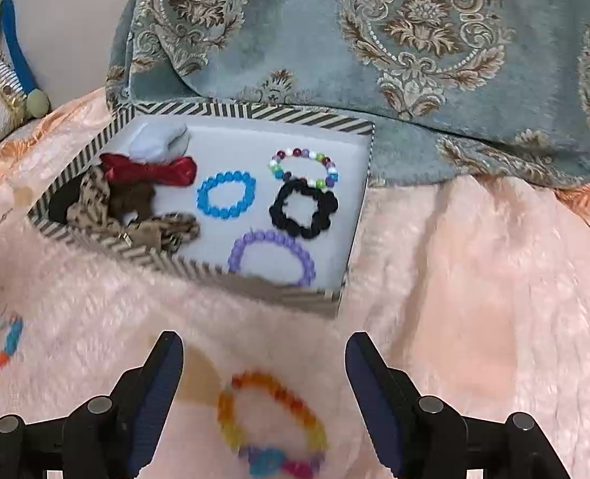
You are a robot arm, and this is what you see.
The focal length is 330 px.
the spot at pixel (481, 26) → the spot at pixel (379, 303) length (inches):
13
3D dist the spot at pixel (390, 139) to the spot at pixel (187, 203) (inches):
9
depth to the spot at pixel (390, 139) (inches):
15
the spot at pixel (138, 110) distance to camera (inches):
16
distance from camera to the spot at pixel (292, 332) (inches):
9
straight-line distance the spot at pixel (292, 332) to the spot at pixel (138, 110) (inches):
15
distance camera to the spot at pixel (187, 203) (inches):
12
